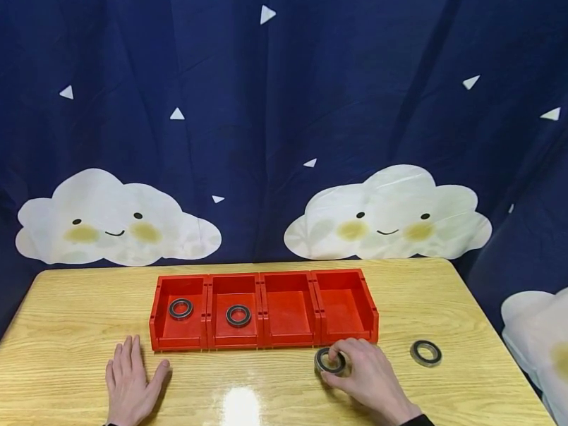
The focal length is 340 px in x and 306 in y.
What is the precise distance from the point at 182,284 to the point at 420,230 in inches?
20.92

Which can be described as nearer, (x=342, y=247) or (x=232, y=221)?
(x=232, y=221)

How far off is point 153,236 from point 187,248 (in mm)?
81

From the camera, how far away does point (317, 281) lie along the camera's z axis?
69.2cm

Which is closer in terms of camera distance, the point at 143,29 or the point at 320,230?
the point at 143,29

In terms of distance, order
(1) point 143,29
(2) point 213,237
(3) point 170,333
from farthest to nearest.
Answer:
(2) point 213,237 > (3) point 170,333 > (1) point 143,29

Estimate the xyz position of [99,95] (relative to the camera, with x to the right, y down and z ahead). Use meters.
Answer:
(-0.284, -0.202, 0.495)

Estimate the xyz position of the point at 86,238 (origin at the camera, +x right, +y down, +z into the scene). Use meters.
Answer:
(-0.442, 0.065, 0.704)

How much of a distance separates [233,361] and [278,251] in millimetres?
283

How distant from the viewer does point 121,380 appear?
1.753 feet

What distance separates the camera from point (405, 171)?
67.0 centimetres

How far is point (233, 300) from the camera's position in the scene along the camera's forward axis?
704 mm

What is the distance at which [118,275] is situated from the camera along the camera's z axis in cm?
75.7

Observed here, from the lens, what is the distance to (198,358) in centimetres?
61.8

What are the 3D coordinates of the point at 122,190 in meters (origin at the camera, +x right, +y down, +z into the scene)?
(-0.320, -0.048, 0.635)

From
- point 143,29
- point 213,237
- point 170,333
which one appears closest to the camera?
point 143,29

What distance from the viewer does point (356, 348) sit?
1.776 ft

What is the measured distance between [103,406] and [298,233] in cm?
52.0

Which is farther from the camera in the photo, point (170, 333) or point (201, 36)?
point (170, 333)

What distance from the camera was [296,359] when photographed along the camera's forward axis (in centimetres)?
63.2

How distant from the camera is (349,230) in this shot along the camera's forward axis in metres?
0.768

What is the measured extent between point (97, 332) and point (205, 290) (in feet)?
0.803

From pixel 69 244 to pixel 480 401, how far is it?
2.837ft
